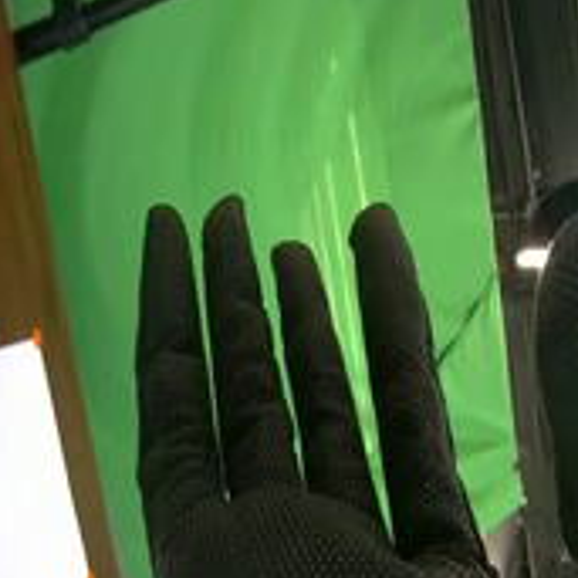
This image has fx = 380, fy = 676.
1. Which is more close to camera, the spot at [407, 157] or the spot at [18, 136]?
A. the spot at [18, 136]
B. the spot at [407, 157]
A. the spot at [18, 136]
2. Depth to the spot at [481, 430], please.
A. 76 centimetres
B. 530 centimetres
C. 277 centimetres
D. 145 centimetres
D. 145 centimetres
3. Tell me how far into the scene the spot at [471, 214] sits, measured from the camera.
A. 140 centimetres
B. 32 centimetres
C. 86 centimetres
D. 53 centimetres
A. 140 centimetres
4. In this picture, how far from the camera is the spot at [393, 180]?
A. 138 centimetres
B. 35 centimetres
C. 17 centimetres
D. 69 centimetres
A. 138 centimetres
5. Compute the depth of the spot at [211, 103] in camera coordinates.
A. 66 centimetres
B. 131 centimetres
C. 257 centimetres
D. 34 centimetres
B. 131 centimetres
